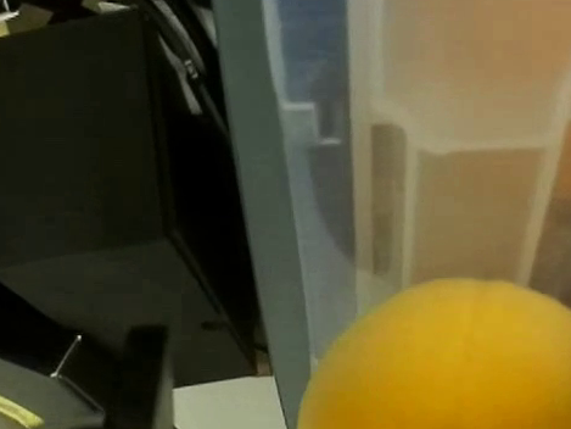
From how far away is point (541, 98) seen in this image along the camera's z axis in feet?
0.478

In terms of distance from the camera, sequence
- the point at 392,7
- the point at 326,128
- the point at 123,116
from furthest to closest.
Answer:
the point at 123,116
the point at 326,128
the point at 392,7

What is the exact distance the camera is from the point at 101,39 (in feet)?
0.932

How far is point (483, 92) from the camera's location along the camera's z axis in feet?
0.476

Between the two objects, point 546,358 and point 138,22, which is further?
point 138,22

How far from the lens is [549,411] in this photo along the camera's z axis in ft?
0.475

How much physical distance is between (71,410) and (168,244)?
12.8 centimetres

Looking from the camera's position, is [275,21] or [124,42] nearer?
[275,21]

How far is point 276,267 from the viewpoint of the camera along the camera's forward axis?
8.06 inches

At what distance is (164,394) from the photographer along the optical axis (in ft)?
0.442

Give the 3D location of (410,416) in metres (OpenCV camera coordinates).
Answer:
(0.021, 0.034, 0.148)

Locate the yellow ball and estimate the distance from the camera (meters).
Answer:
(479, 422), 0.144 meters

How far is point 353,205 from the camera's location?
0.559 feet

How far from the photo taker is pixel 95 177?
0.266 meters

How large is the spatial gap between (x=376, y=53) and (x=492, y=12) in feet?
0.060

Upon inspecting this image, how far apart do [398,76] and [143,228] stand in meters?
0.131

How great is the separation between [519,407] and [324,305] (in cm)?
6.5

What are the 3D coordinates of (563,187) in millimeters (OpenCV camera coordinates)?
(50, -5, 163)
